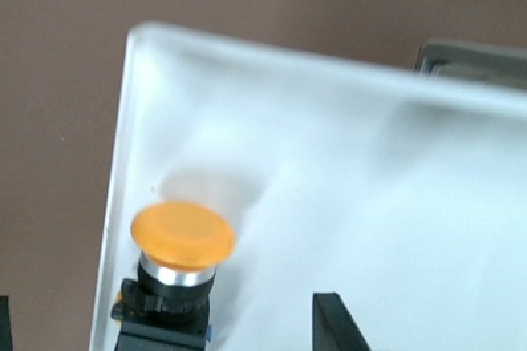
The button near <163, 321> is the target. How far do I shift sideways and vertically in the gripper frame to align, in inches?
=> left 0.2 in, down 2.3 in
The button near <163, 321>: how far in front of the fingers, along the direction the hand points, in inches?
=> 3.8 in
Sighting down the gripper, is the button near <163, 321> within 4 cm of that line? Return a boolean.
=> false
